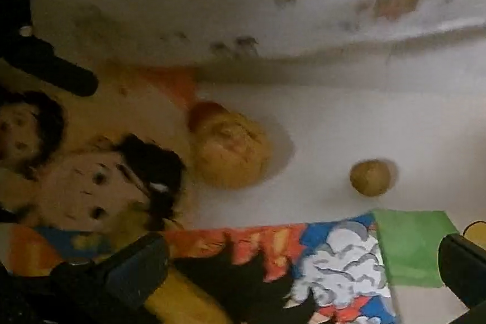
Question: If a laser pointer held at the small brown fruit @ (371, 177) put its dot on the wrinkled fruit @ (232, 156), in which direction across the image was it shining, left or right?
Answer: left

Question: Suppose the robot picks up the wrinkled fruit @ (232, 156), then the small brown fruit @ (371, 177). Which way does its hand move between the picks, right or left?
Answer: right

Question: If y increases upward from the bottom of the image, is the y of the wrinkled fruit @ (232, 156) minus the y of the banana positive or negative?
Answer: positive

